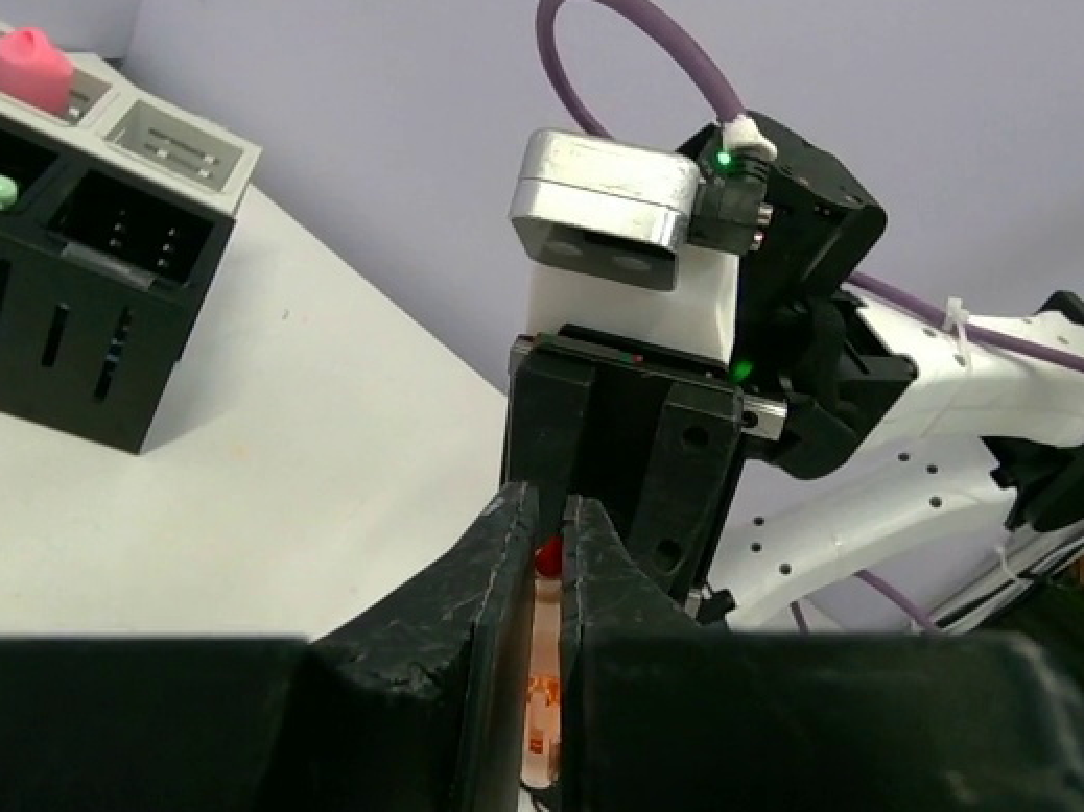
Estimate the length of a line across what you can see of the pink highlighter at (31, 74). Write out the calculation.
Physical span ≈ 4.3 cm
Endpoints: (20, 100), (47, 39)
Span in pixels = √((47 − 20)² + (100 − 39)²) = 67 px
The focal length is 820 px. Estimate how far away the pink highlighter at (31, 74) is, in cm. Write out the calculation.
Depth = focal length × physical span / span in pixels = 820 × 4.3 / 67 = 52.6 cm
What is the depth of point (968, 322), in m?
0.40
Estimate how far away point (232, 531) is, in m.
0.53
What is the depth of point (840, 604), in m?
0.82
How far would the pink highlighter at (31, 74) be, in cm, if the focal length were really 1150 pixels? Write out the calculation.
Depth = focal length × physical span / span in pixels = 1150 × 4.3 / 67 = 73.8 cm
